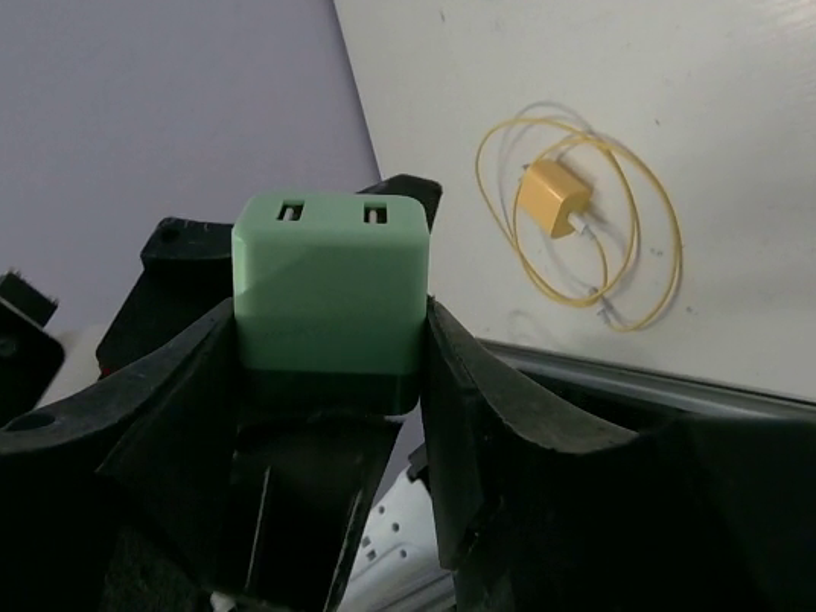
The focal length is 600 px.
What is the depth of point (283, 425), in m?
0.142
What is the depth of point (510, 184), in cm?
51.0
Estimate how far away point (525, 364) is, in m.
0.542
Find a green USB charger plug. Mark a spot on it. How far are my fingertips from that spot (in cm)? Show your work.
Where the fingertips would meet: pixel (331, 318), depth ≈ 14.9 cm
Green USB charger plug: pixel (329, 265), depth ≈ 12.0 cm
Ahead = object depth - fingertip depth = 12.0 - 14.9 = -2.9 cm
Right of the fingertips ≈ 0.1 cm
Down from the fingertips ≈ -1.4 cm
Distance = sqrt(ahead^2 + right^2 + down^2) = sqrt((-2.9)^2 + 0.1^2 + (-1.4)^2) = 3.2 cm
